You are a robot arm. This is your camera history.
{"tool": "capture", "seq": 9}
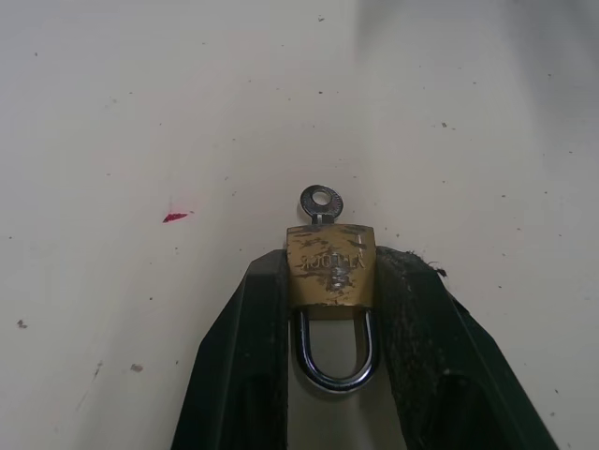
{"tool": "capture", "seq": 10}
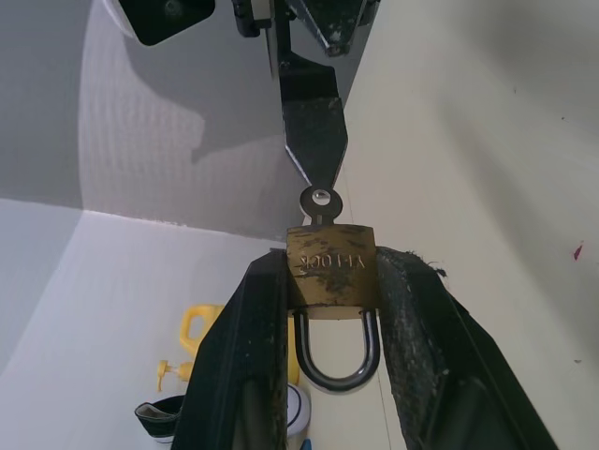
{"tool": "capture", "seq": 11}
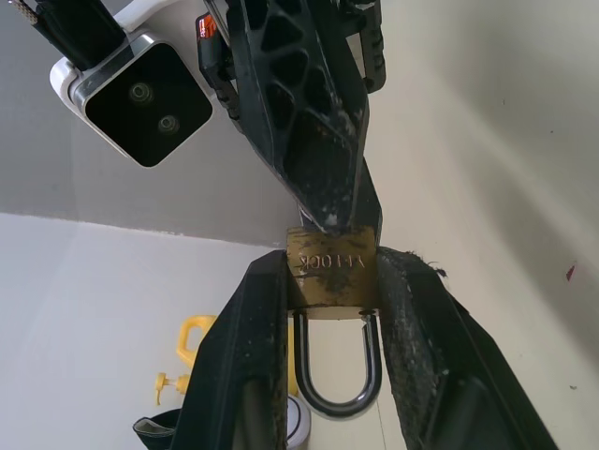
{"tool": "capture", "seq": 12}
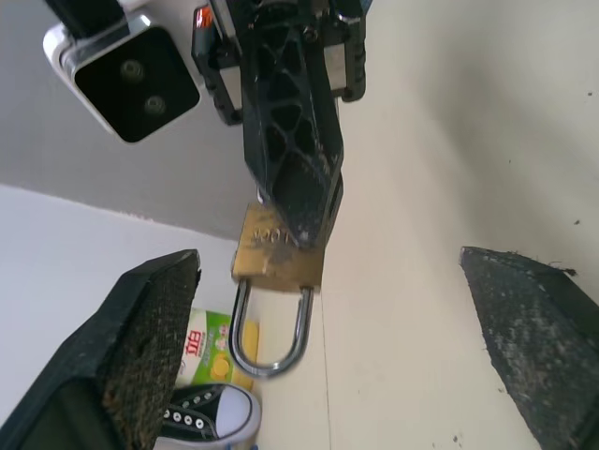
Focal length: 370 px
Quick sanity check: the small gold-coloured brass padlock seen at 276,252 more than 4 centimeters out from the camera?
Yep
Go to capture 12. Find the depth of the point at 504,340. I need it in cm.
It's 8.0 centimeters away.
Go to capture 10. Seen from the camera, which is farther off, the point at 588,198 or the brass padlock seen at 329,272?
The point at 588,198, I'd say.
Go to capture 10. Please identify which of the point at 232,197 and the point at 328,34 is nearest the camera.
Going with the point at 328,34.
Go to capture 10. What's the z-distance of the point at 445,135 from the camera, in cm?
The point at 445,135 sits about 30.1 centimeters away.
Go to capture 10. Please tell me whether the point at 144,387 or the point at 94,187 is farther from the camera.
It's the point at 94,187.
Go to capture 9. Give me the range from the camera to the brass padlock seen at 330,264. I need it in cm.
Maybe 9.0 centimeters.
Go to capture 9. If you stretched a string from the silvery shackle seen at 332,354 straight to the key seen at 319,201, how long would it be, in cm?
The distance is about 4.5 centimeters.
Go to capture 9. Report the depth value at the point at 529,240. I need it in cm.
It's about 10.8 centimeters away.
